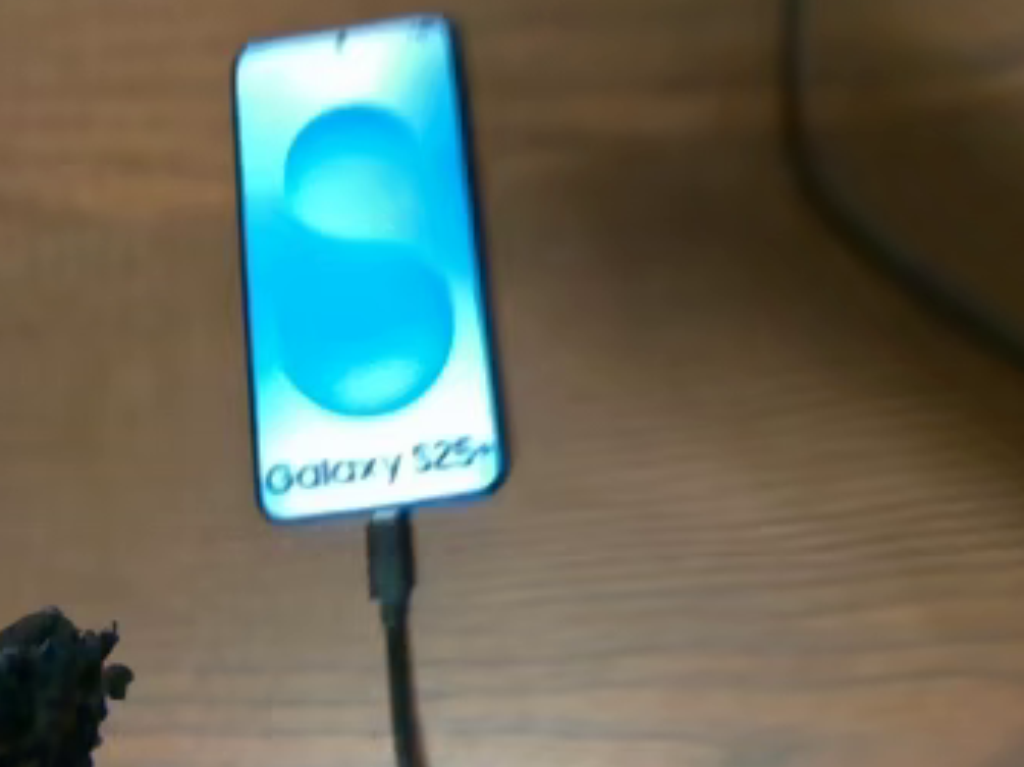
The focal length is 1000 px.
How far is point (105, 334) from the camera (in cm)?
31.0
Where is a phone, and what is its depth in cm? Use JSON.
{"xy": [371, 352], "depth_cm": 29.6}
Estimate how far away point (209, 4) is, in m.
0.337
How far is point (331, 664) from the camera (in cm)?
28.3
